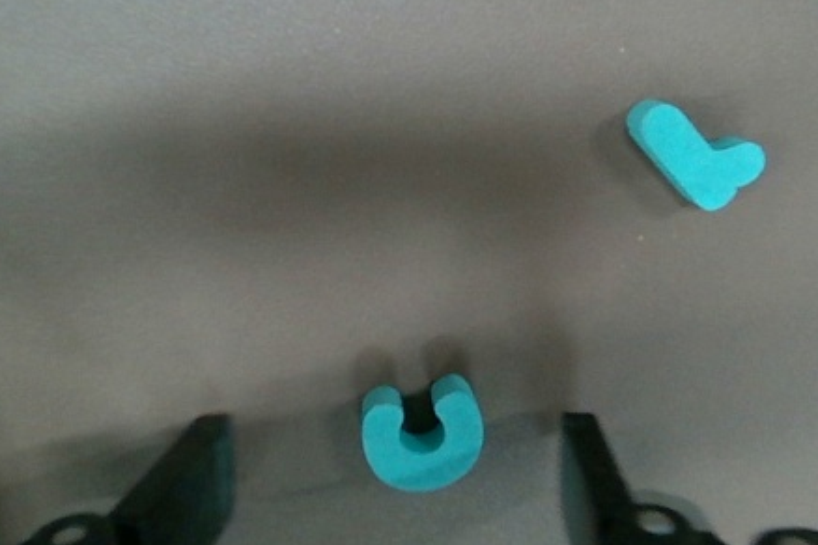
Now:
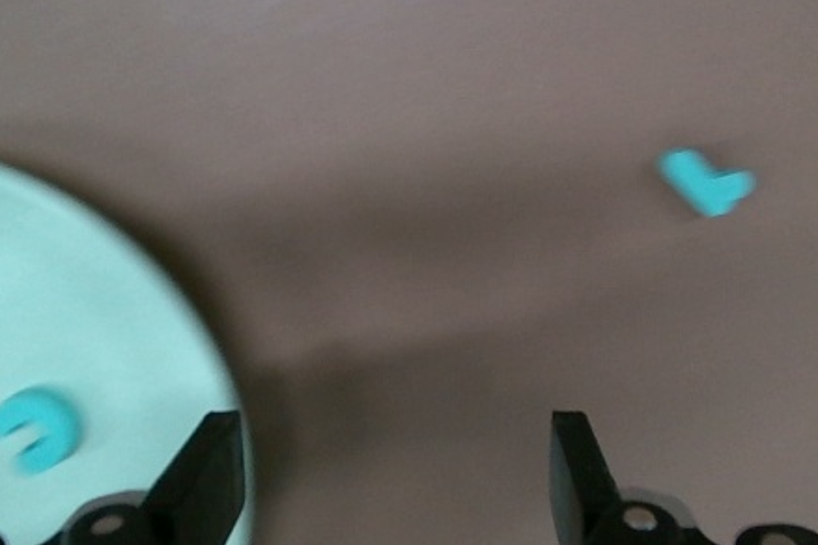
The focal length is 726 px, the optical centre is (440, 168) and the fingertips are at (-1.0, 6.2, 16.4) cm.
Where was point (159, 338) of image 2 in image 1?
out of view
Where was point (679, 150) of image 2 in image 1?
[660, 103]
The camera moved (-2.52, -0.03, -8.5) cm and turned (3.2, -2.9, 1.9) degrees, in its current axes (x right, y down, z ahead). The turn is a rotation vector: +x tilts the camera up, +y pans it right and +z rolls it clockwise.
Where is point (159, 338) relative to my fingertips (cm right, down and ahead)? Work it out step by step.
Same point in image 1: out of view, so can't triangulate
Depth by eye ≈ 21.2 cm
Right of the camera = (x − centre x) × depth / focal length = (159 − 440) × 21.2 / 726 = -8.2 cm
Down from the camera = (y − centre y) × depth / focal length = (338 − 168) × 21.2 / 726 = 5.0 cm
From the fingertips = (right, down, depth) − fingertips = (-8.2, 5.0, 21.2) − (-1.0, 6.2, 16.4) = (-7.2, -1.2, 4.8) cm
Between the fingers? no
